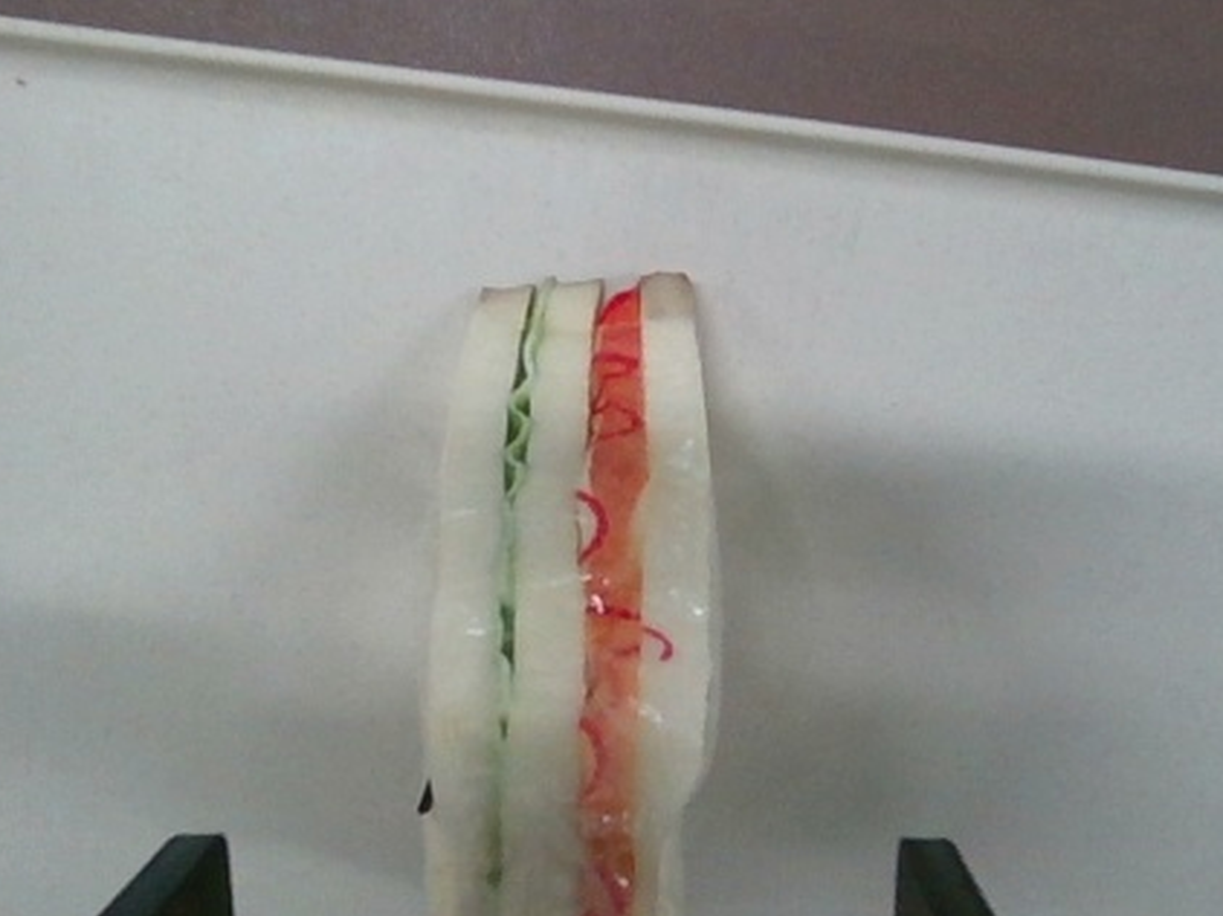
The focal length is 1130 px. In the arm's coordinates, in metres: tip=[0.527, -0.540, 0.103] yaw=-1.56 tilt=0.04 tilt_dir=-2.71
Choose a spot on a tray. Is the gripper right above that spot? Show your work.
Tray: at (1102, 450)
Going straight down, the gripper lands at: (578, 805)
Gap right in the image ≈ 0.116 m
Gap up in the image ≈ 0.041 m
Image right, in the arm's axes = (cos(yaw), sin(yaw)) = (cos(-1.56), sin(-1.56)) = (0.011, -1.000)
Image up, in the arm's axes = (-sin(yaw), cos(yaw)) = (1.000, 0.011)
Move = gap right · image right + gap up · image up = 0.116 · (0.011, -1.000) + 0.041 · (1.000, 0.011) = (0.042, -0.116) m
Goal = tip + move = (0.527, -0.540) + (0.042, -0.116) = (0.569, -0.656) m
Distance to move = √(0.042² + (-0.116)²) = 0.123 m
Lined up (within 0.02 m)? 0.123 ≥ 0.02, so no
